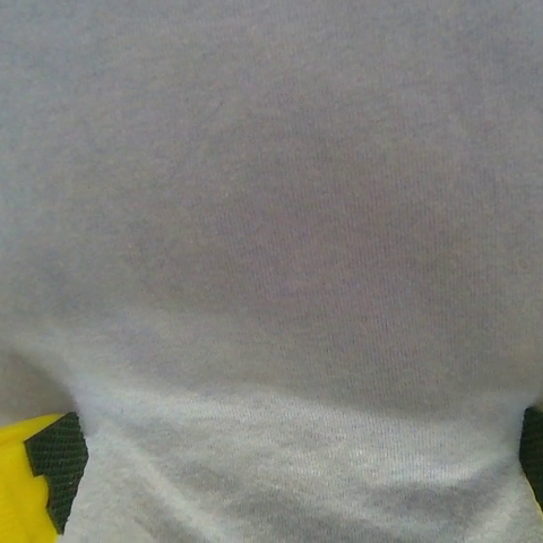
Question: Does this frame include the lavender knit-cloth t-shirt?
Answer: Yep

